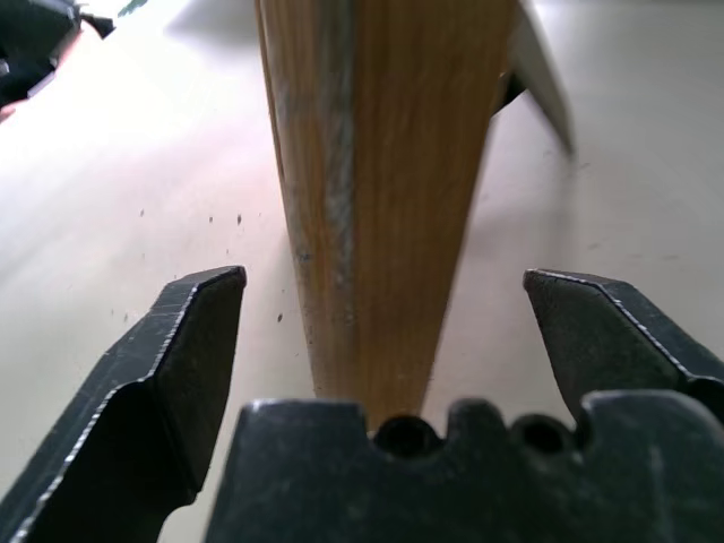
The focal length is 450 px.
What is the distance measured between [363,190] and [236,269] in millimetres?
47

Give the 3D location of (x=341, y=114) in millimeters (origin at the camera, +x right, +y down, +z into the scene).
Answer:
(-2, -21, 61)

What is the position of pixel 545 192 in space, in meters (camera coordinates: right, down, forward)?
(0.068, -0.028, 0.158)

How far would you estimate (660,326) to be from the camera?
68 millimetres

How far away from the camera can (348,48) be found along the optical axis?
55mm

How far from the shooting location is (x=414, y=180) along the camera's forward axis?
2.49 inches

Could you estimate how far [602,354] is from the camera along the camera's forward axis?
75 millimetres

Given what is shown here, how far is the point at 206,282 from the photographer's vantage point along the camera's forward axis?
0.082 metres

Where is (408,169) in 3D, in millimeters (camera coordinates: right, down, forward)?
(7, -14, 62)

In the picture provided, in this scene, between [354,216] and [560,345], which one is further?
[560,345]

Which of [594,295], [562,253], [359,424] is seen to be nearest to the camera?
[359,424]

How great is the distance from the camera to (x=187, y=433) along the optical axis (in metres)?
0.065

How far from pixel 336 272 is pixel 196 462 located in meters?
0.036

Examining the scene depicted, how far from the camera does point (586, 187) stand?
15.4cm

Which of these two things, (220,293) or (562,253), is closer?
(220,293)

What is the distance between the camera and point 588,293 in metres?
0.079

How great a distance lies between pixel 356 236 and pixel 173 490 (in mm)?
46

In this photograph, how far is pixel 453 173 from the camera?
0.066 meters

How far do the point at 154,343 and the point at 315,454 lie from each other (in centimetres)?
2.9

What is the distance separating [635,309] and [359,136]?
52 millimetres

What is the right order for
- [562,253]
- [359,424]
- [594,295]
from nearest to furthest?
[359,424] < [594,295] < [562,253]
